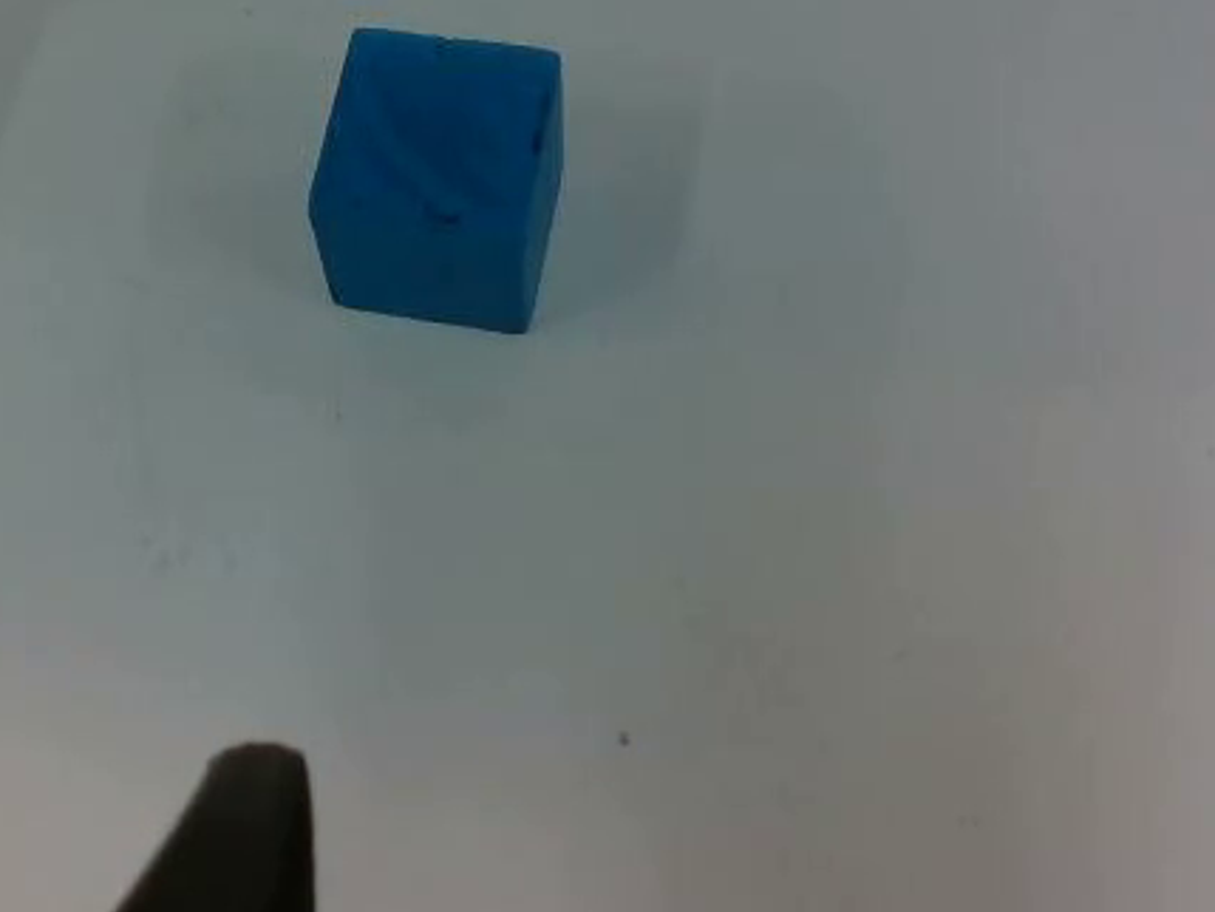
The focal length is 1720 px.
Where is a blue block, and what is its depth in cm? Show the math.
Pixel: (440, 160)
Edges: (415, 315), (458, 41)
Size in the image = √((458 - 415)² + (315 - 41)²) = 277 px
True size ≈ 6.6 cm
Depth = focal length × true size / size in the image = 1720 × 6.6 / 277 = 41.0 cm
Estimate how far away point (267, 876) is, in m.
0.095
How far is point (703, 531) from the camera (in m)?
0.396
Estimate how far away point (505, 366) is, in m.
0.417
